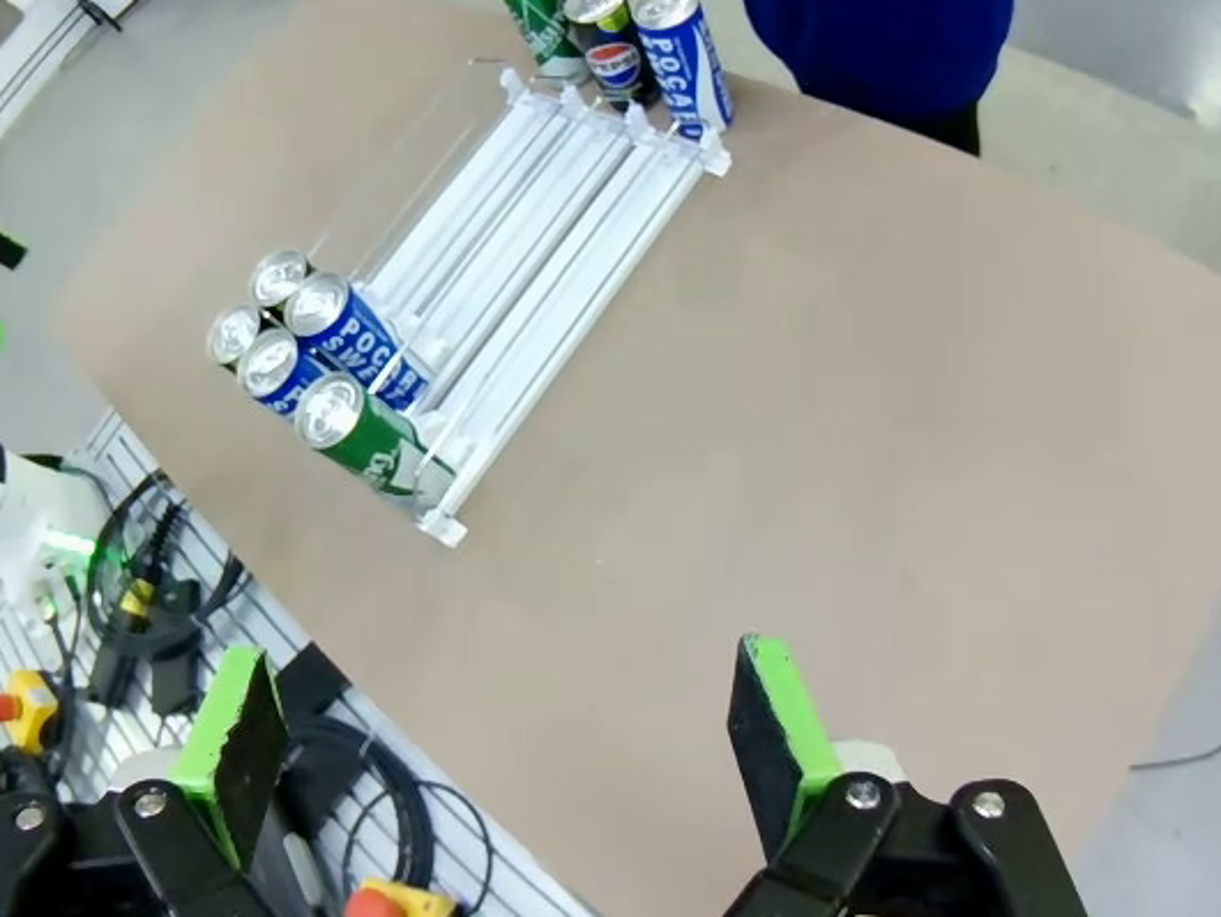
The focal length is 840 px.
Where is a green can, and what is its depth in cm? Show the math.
Location: (342, 420)
Endpoints: (353, 471), (397, 415)
Span in the image = sqrt((397 - 353)^2 + (471 - 415)^2) = 71 px
Physical span ≈ 4.6 cm
Depth = focal length * physical span / span in the image = 840 * 4.6 / 71 = 54.4 cm
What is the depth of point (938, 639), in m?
0.452
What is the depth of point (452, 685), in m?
0.562
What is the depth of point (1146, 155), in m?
1.368
